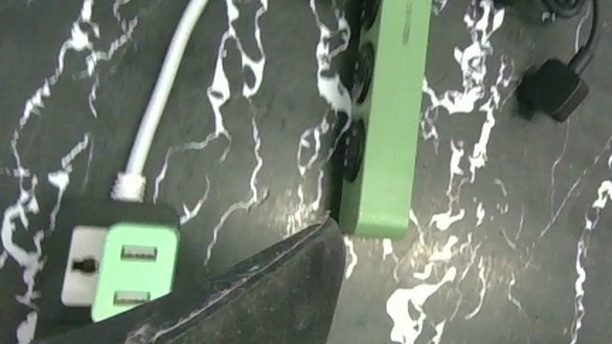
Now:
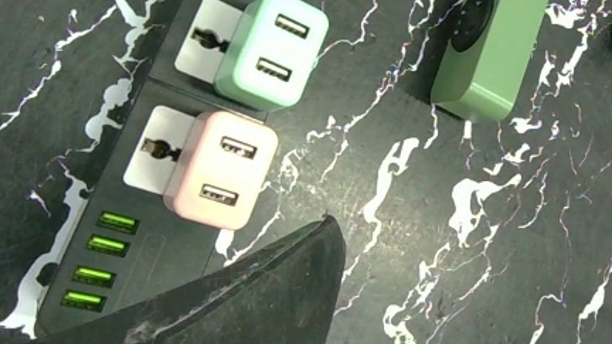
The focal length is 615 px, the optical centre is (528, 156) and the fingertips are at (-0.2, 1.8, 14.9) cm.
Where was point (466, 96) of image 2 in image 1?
[359, 228]
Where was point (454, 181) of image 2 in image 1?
[386, 297]
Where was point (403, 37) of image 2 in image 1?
[296, 182]
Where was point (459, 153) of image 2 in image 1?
[384, 269]
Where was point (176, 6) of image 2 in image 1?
[59, 236]
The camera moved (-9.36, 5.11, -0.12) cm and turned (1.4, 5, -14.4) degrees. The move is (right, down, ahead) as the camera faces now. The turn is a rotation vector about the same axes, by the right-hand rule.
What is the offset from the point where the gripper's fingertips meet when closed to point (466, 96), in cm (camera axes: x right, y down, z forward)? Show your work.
In image 1: (359, 228)
Lens distortion: small
Corrected for the turn = (359, 228) rotated by (-1.4, -5, 14.4) degrees = (285, 193)
Shift in x = 285 - 466 = -181 px
Pixels from centre = 285 - 528 = -243 px
Depth = (focal length × move right - pixels from centre × move ahead) / shift = (615 × (-9.36) - (-243) × (-0.12)) / (-181) = (-5756.4 - 29.16) / (-181) = -5785.56 / (-181) = 32.0 cm
Right of the camera = (x - centre x) × depth / focal length = (466 - 528) × 32.0 / 615 = -3.2 cm
Down from the camera = (y - centre y) × depth / focal length = (96 - 156) × 32.0 / 615 = -3.1 cm
From the fingertips = (right, down, depth) - fingertips = (-3.2, -3.1, 32.0) - (-0.2, 1.8, 14.9) = (-3.0, -4.9, 17.1) cm
Between the fingers? no
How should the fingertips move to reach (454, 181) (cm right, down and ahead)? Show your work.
In image 1: (386, 297)
Lens distortion: small
Corrected for the turn = (386, 297) rotated by (-1.4, -5, 14.4) degrees = (294, 269)
Shift in x = 294 - 454 = -160 px
Pixels from centre = 294 - 528 = -234 px
Depth = (focal length × move right - pixels from centre × move ahead) / shift = (615 × (-9.36) - (-234) × (-0.12)) / (-160) = (-5756.4 - 28.08) / (-160) = -5784.48 / (-160) = 36.2 cm
Right of the camera = (x - centre x) × depth / focal length = (454 - 528) × 36.2 / 615 = -4.4 cm
Down from the camera = (y - centre y) × depth / focal length = (181 - 156) × 36.2 / 615 = 1.5 cm
From the fingertips = (right, down, depth) - fingertips = (-4.4, 1.5, 36.2) - (-0.2, 1.8, 14.9) = (-4.2, -0.3, 21.3) cm
Between the fingers? no
